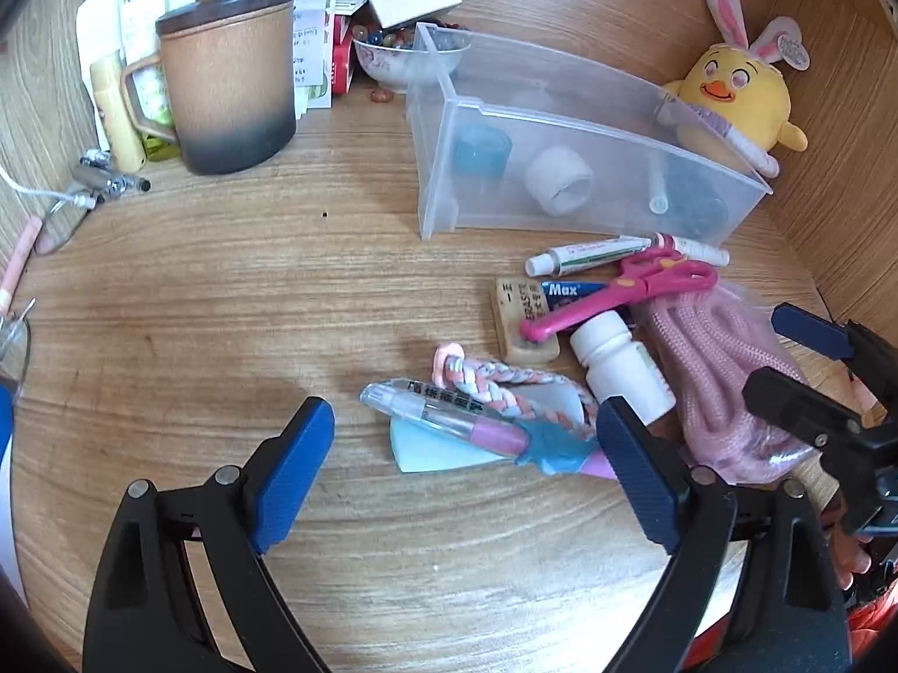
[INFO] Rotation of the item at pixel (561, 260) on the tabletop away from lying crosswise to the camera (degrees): 21
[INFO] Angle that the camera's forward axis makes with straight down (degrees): 31
